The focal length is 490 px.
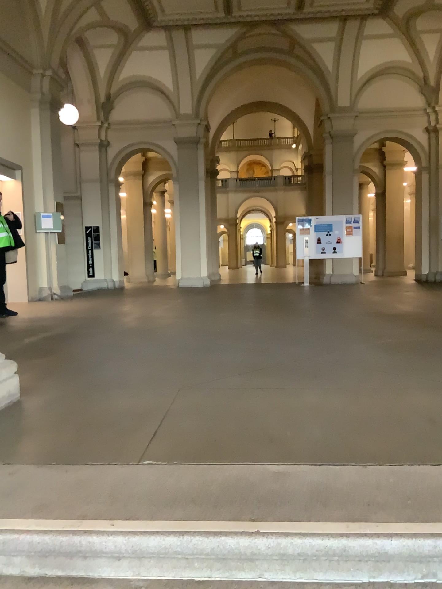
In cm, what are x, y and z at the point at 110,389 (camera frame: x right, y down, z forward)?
(-61, 56, 275)

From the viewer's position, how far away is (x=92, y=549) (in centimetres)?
134

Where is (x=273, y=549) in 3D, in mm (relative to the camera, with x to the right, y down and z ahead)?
(143, 697, 1305)

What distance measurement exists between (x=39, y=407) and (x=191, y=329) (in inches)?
97.7

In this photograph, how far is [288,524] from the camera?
4.34ft

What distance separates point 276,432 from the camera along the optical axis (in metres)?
2.01

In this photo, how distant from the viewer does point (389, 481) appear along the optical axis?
155cm

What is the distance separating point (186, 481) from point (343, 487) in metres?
0.49

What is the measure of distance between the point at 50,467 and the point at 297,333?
3.00 metres

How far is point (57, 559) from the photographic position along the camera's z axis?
136 centimetres

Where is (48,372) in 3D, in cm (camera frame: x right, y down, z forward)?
(-111, 55, 316)

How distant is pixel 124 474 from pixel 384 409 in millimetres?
1243

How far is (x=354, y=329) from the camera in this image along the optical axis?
4562mm

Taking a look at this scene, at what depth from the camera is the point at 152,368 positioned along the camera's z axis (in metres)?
3.25

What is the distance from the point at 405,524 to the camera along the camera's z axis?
1.31 metres

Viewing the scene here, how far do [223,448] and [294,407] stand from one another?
0.61 metres

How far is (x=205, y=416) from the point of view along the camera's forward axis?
2238mm
